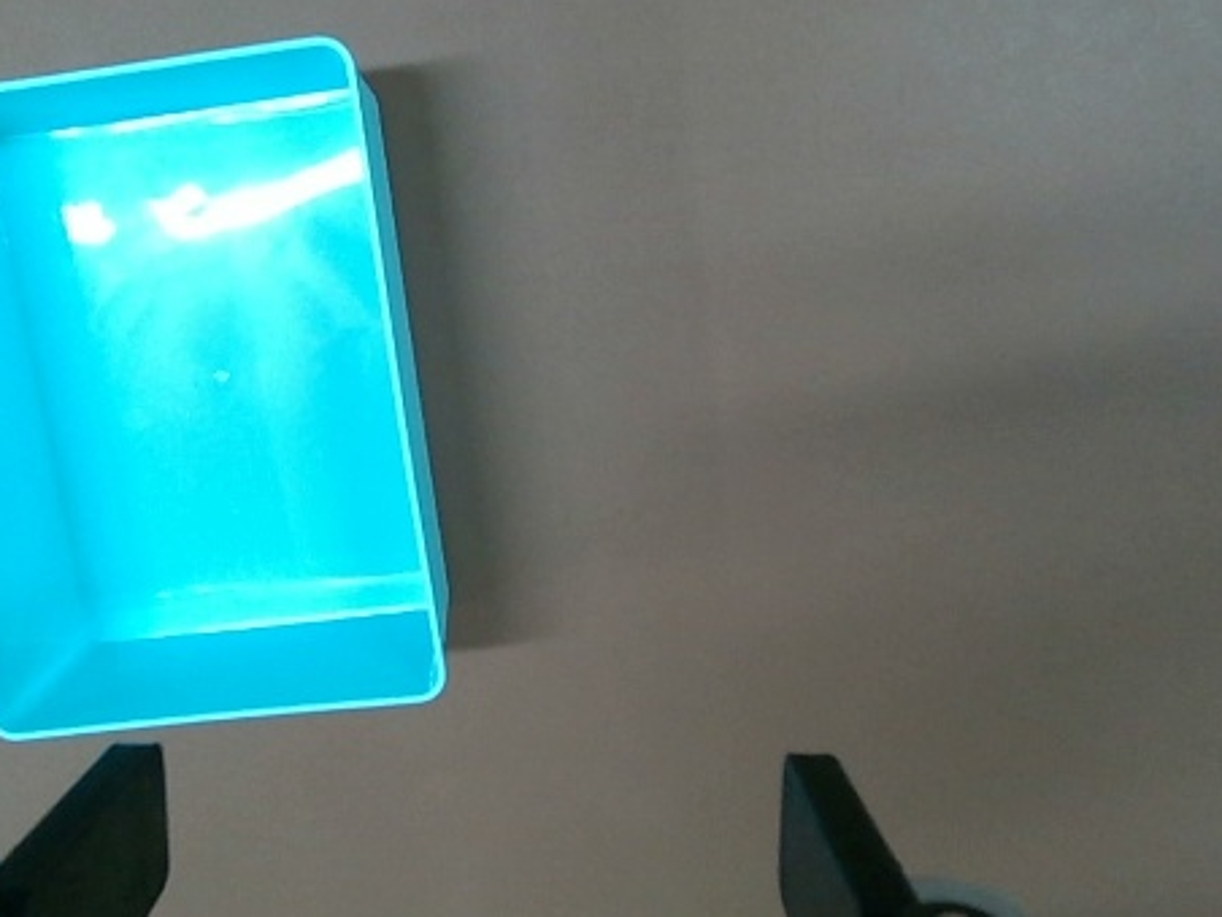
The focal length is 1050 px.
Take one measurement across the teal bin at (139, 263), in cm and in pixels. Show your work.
True size ≈ 32.5 cm
Edges: (104, 70), (197, 720)
Size in pixels = √((197 − 104)² + (720 − 70)²) = 657 px
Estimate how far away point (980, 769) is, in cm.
63.2
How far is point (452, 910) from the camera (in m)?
0.661
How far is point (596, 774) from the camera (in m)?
0.640
